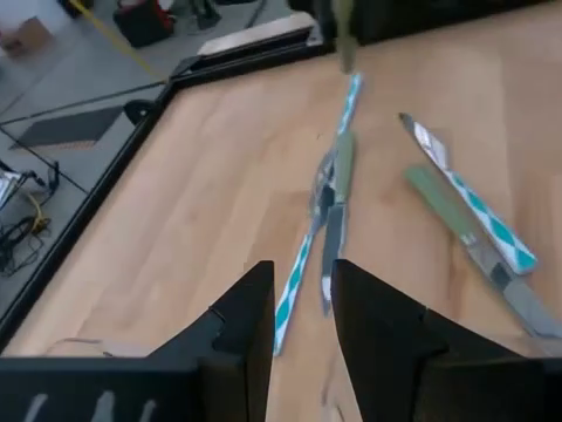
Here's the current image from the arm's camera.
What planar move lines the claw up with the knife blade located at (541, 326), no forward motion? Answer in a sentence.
The horizontal and vertical correction to target the knife blade located at (541, 326) is 170 millimetres right and 97 millimetres down.
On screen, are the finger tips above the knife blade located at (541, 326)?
Yes.
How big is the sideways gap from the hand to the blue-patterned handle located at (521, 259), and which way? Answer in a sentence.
Seen from the wrist camera, the blue-patterned handle located at (521, 259) is offset from the fingertips by 174 millimetres right.
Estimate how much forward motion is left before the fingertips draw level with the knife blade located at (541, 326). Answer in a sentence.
Depth-wise, along the approach, the knife blade located at (541, 326) lies in front of the fingers by 111 millimetres.
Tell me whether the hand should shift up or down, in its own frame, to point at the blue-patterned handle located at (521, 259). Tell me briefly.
It's down in the gripper's frame.
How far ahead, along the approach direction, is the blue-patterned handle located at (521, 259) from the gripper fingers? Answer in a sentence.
Only counting the approach direction, the blue-patterned handle located at (521, 259) is forward of the fingertip plane by 148 millimetres.
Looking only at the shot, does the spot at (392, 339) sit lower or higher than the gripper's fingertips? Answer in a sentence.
In the shot, the spot at (392, 339) appears lower than the gripper's fingertips.
